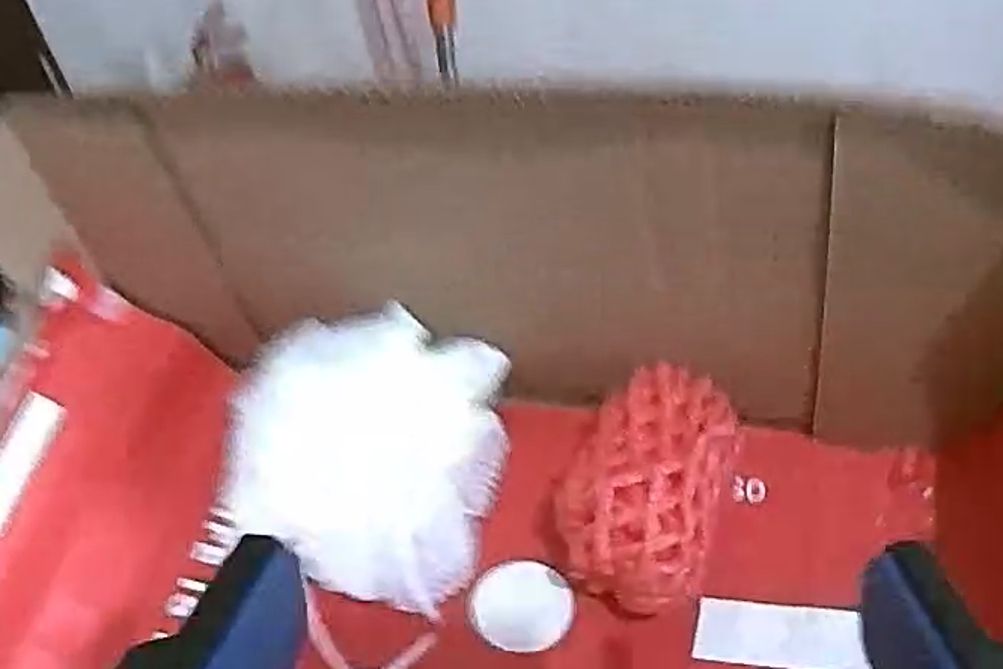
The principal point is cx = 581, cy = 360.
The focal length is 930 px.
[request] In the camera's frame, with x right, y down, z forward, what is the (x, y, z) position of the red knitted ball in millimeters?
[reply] [17, 51, 246]
